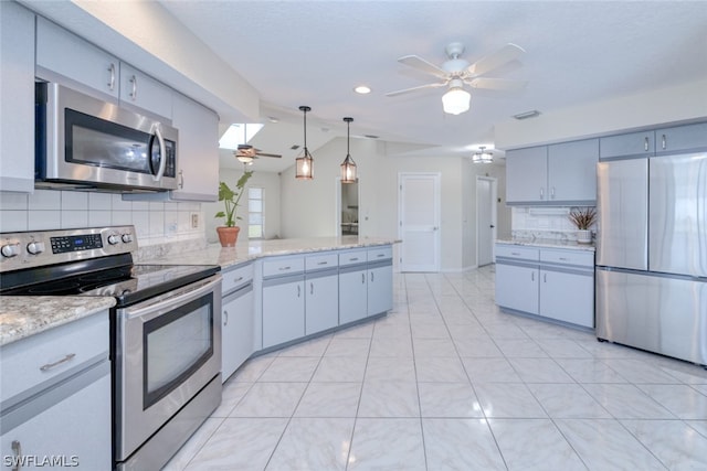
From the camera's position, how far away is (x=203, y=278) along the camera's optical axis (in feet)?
6.77

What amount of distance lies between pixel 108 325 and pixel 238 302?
4.07 feet

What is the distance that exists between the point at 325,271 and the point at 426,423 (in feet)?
5.52

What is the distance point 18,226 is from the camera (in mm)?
1669

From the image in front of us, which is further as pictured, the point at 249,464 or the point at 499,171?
the point at 499,171

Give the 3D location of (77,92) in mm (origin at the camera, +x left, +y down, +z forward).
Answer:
(1191, -620, 1583)

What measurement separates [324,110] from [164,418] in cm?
324

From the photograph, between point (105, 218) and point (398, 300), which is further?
point (398, 300)

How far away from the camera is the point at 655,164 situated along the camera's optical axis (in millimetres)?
3012

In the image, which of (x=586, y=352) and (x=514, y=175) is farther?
(x=514, y=175)

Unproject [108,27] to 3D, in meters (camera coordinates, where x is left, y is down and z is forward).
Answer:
(1.08, -0.92, 1.62)

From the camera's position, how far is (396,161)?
7234 millimetres

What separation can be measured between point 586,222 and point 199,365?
4187mm

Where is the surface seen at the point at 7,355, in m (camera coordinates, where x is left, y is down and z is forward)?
(0.95, 0.33, 1.00)

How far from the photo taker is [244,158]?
17.4 ft

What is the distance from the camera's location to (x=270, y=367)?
2.82 meters

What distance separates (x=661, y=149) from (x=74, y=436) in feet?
14.9

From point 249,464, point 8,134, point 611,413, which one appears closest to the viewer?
point 8,134

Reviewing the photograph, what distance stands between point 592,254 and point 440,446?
266 cm

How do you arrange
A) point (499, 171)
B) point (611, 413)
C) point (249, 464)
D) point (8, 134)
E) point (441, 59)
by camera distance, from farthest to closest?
point (499, 171) > point (441, 59) > point (611, 413) > point (249, 464) > point (8, 134)

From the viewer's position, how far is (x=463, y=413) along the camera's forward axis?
2.17 m

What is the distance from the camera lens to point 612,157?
3607 mm

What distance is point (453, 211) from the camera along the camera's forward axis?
23.6 feet
